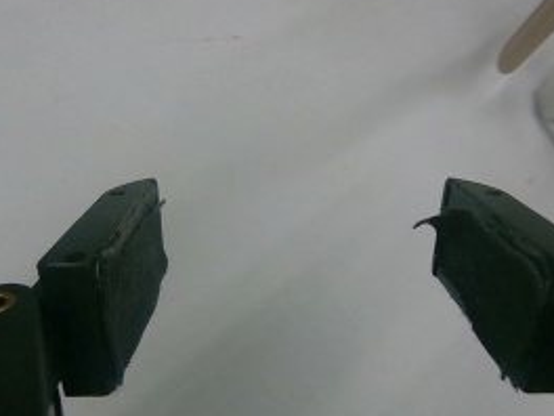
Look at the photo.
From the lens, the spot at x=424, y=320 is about 170 millimeters away.
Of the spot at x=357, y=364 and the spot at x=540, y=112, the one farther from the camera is the spot at x=540, y=112.
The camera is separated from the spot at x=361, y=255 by 179 millimeters.
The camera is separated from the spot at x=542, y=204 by 207 millimeters.
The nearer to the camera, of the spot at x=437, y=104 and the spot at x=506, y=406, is the spot at x=506, y=406.
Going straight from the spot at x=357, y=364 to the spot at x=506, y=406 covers 56 millimeters.
